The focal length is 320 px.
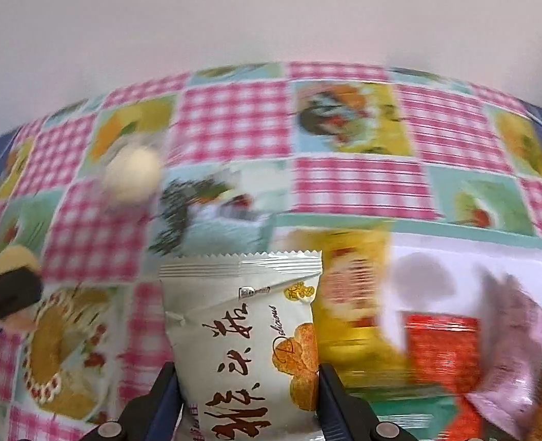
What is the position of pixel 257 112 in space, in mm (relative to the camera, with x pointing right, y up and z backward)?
(-12, 116, -324)

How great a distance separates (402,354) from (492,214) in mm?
168

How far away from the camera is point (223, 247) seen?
0.211 metres

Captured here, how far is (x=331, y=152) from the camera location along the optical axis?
289 millimetres

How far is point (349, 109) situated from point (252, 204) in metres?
0.155

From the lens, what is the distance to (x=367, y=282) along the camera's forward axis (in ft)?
0.531

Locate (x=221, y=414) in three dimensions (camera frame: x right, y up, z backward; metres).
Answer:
(-0.016, -0.064, -0.090)

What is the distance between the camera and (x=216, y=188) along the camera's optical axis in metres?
0.277

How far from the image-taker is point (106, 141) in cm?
33.8

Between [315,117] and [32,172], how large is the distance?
0.369 meters

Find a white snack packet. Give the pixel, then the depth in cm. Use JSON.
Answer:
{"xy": [244, 351], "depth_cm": 10.1}

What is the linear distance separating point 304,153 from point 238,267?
0.192 metres

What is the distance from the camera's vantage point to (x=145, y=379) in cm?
18.7

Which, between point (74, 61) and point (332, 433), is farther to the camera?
point (74, 61)

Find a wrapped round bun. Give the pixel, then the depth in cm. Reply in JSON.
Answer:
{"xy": [133, 173], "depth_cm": 25.0}

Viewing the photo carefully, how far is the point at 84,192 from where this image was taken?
0.299 m

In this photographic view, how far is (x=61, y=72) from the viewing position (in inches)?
14.43

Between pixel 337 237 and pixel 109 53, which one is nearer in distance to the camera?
pixel 337 237

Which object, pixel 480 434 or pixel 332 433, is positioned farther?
pixel 480 434
